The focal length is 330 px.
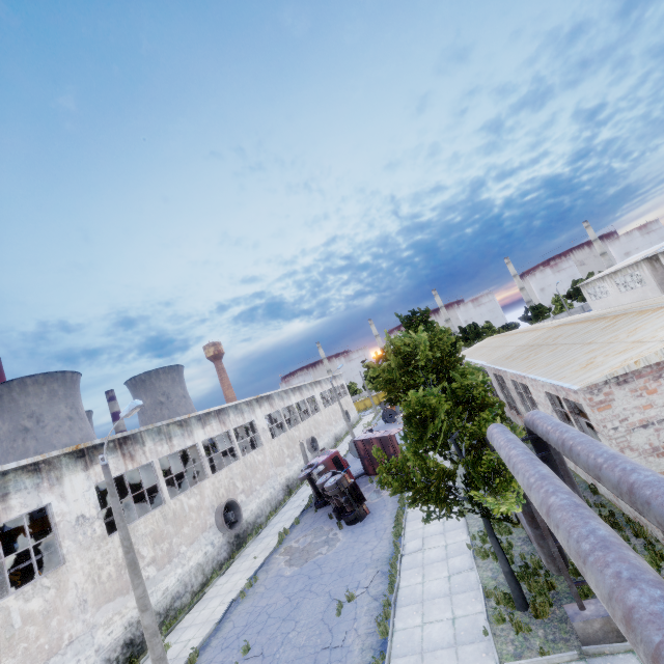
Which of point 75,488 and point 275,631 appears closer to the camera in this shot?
point 275,631

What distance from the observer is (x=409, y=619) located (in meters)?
10.9

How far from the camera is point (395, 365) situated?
397 inches

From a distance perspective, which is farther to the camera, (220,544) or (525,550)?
(220,544)

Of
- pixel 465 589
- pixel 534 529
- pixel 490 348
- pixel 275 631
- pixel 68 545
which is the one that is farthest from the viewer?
pixel 490 348

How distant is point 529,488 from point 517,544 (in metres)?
9.69

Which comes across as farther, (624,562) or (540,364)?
(540,364)

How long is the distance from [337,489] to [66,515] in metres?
13.3

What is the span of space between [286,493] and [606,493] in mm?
25830

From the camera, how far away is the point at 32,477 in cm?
1440

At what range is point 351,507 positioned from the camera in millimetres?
20219

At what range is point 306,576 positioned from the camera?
16.2 m

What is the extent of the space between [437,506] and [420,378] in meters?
3.92

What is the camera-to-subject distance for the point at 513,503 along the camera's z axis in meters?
8.30

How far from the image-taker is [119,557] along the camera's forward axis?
1620cm

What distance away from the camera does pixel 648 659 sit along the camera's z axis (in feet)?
8.05

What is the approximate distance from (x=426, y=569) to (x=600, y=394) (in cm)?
915

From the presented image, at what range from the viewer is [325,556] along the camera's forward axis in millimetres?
17406

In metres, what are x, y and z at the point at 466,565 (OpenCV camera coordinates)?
(4.97, 8.66, 12.29)

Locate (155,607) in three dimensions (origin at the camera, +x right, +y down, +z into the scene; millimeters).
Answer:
(-8908, 13871, 16719)

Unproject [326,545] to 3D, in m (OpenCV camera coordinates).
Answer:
(-0.32, 11.97, 18.64)

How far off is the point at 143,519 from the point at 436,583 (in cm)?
1529

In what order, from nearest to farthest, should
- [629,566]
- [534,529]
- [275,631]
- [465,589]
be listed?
1. [629,566]
2. [534,529]
3. [465,589]
4. [275,631]
